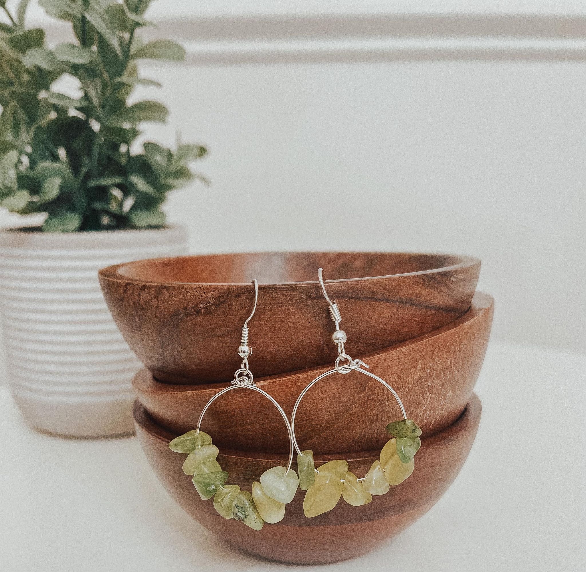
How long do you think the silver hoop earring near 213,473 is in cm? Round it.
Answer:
6 centimetres.
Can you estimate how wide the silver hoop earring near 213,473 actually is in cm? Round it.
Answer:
3 centimetres.
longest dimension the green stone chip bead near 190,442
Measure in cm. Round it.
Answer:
1 centimetre.
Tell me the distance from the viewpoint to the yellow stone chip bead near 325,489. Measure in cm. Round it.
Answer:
21 centimetres.
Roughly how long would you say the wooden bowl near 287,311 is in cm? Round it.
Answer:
9 centimetres.
